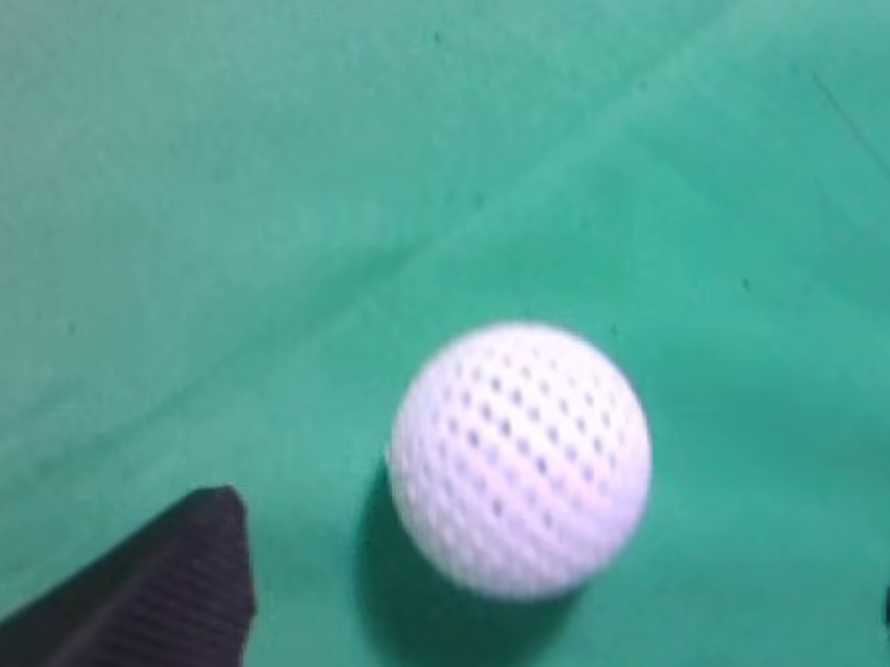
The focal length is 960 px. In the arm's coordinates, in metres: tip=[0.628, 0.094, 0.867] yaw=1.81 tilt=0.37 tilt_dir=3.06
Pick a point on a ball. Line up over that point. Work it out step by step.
Ball: pixel (520, 460)
Going straight down, the gripper lands at: (569, 537)
Error right in the picture ≈ -0.007 m
Error up in the picture ≈ 0.011 m
Picture right, in the arm's axes = (cos(yaw), sin(yaw)) = (cos(1.81), sin(1.81)) = (-0.237, 0.972)
Picture up, in the arm's axes = (-sin(yaw), cos(yaw)) = (-0.972, -0.237)
Move = error right * picture right + error up * picture up = -0.007 * (-0.237, 0.972) + 0.011 * (-0.972, -0.237) = (-0.009, -0.009) m
Target = tip + move = (0.628, 0.094) + (-0.009, -0.009) = (0.619, 0.085) m
Length of the move = sqrt((-0.009)^2 + (-0.009)^2) = 0.013 m
Already lined up (within 0.02 m)? 0.013 < 0.02, so yes
